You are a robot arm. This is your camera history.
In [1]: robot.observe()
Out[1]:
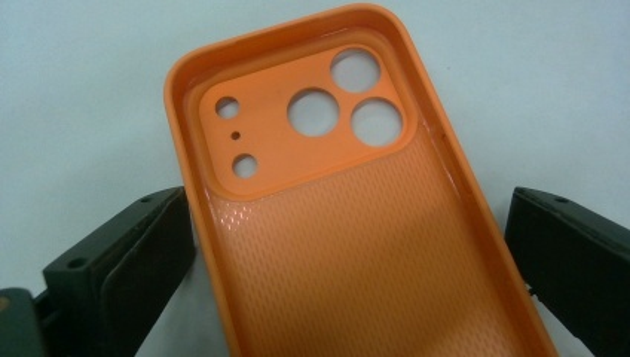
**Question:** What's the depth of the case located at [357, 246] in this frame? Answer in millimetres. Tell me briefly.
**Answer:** The case located at [357, 246] sits about 95mm away.

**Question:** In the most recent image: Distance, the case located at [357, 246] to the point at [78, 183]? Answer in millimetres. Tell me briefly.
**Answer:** About 89mm, straight-line.

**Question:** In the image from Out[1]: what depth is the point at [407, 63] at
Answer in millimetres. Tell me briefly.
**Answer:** About 104mm from the camera.

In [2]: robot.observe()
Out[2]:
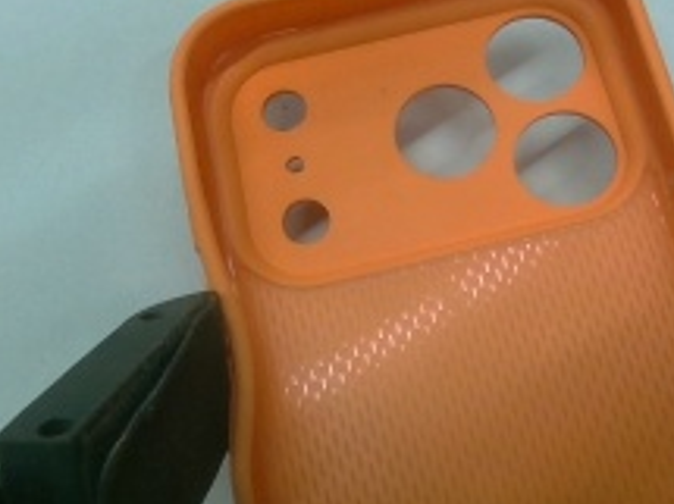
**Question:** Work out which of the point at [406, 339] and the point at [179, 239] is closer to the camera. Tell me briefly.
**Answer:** The point at [406, 339], it seems.

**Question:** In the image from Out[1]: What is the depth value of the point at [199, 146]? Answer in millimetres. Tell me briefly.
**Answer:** 99mm or so.

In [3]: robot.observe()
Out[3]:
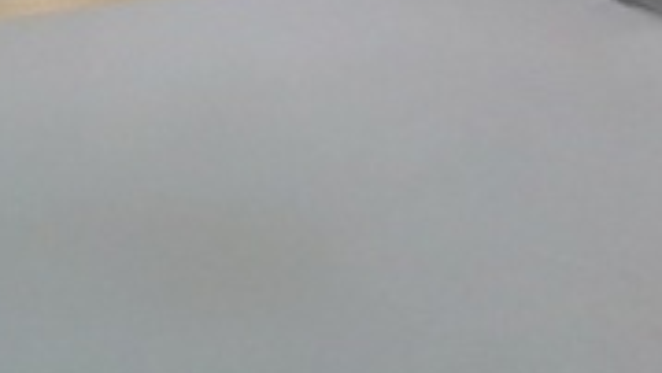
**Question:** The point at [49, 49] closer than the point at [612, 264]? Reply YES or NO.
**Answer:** NO

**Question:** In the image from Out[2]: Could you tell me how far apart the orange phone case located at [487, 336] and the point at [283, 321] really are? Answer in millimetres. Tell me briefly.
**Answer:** That's roughly 28mm.

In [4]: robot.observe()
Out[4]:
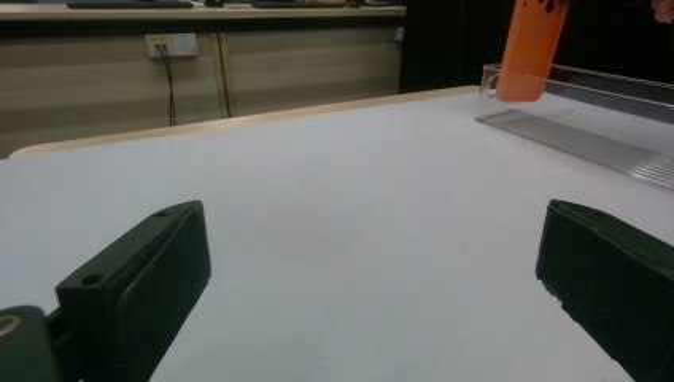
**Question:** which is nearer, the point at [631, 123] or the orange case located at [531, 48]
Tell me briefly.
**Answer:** The point at [631, 123] is closer to the camera.

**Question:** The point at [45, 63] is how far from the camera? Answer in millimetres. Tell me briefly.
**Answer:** I'd say 1111mm.

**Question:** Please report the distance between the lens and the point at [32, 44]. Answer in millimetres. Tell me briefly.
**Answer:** 1078mm from the camera.

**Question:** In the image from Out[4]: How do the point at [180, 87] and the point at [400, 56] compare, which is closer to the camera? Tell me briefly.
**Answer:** The point at [180, 87], it seems.

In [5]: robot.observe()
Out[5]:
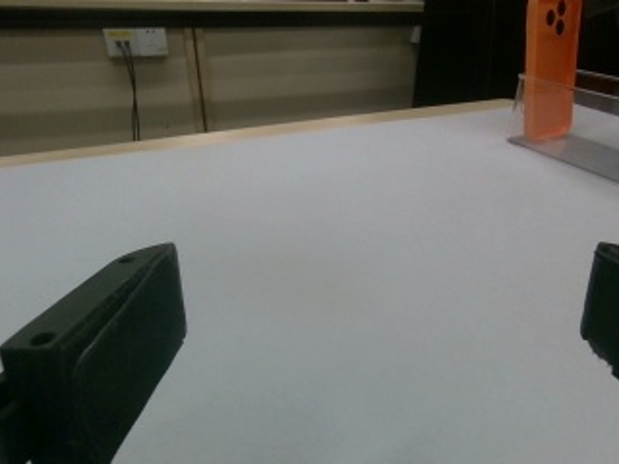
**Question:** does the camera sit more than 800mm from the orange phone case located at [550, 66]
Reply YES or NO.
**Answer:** NO

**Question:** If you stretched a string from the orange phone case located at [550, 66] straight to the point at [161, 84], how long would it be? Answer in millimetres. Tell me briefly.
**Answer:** Approximately 1249mm.

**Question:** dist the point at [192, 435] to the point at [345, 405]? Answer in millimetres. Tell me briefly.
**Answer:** roughly 64mm

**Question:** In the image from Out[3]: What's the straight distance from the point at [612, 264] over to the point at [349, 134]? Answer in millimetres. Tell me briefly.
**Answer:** Close to 114mm.

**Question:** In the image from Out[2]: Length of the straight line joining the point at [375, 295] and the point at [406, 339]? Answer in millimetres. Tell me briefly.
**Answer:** I'd say 8mm.

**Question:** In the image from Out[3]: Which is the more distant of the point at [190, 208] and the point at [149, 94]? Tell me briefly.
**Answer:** Farther: the point at [149, 94]

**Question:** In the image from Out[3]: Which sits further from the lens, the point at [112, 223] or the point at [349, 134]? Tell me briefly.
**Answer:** It would be the point at [349, 134].

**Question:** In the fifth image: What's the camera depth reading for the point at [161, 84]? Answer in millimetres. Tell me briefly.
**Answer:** Roughly 1398mm.

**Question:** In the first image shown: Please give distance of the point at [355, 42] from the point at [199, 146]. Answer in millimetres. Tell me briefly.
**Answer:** About 62mm.

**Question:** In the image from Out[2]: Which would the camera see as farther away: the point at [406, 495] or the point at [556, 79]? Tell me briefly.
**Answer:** My answer is the point at [556, 79].

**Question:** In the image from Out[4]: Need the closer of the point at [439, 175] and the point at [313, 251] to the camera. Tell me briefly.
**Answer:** I'd say the point at [313, 251].

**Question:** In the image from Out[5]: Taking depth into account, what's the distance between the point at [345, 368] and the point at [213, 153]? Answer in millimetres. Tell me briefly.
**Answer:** That's roughly 279mm.

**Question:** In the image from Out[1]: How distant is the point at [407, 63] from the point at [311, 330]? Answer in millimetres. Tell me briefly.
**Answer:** 87mm or so.

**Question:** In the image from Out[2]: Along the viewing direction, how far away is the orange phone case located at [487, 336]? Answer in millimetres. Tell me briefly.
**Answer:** 89mm from the camera.

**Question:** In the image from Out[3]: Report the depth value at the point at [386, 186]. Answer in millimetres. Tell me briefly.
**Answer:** The point at [386, 186] sits about 304mm away.

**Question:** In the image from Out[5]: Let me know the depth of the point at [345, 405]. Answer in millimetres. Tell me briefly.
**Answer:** I'd say 182mm.

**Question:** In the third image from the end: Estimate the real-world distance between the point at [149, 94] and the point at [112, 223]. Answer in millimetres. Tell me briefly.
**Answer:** Best guess: 97mm.

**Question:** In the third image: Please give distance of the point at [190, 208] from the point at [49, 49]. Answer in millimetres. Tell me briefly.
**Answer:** I get 153mm.

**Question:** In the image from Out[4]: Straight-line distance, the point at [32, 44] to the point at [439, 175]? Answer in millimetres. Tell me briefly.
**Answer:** Just about 1367mm.

